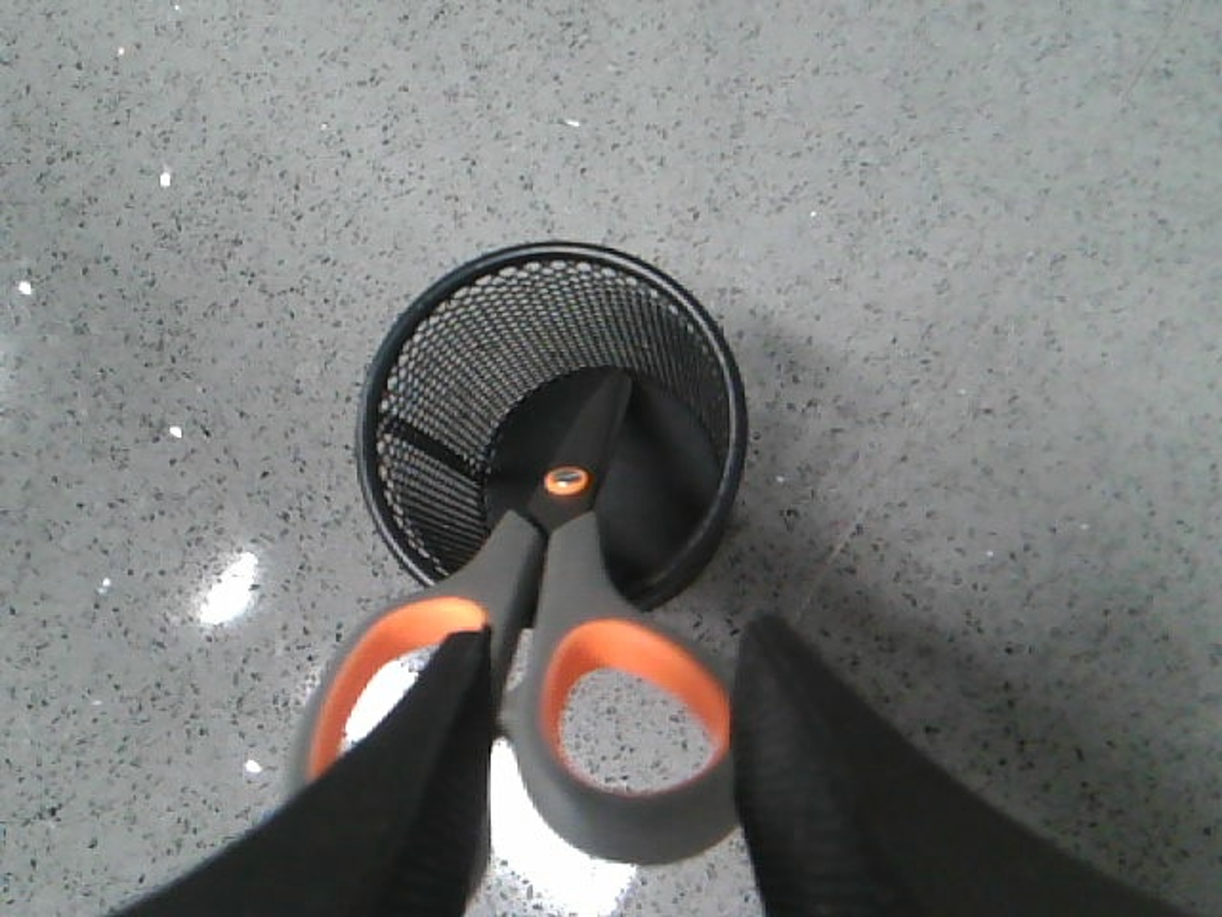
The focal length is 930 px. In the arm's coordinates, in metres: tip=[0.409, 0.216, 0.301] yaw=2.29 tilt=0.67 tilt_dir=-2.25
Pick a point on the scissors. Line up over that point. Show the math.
Scissors: pixel (537, 574)
Spot straight below the gripper: (634, 695)
Gap right in the image ~ -0.016 m
Gap up in the image ~ 0.019 m
Image right, in the arm's axes = (cos(yaw), sin(yaw)) = (cos(2.29), sin(2.29)) = (-0.659, 0.752)
Image up, in the arm's axes = (-sin(yaw), cos(yaw)) = (-0.752, -0.659)
Move = gap right * image right + gap up * image up = -0.016 * (-0.659, 0.752) + 0.019 * (-0.752, -0.659) = (-0.004, -0.025) m
Goal = tip + move = (0.409, 0.216) + (-0.004, -0.025) = (0.405, 0.191) m
Distance to move = sqrt((-0.004)**2 + (-0.025)**2) = 0.025 m
Lined up already (within 0.02 m)? 0.025 >= 0.02, so no
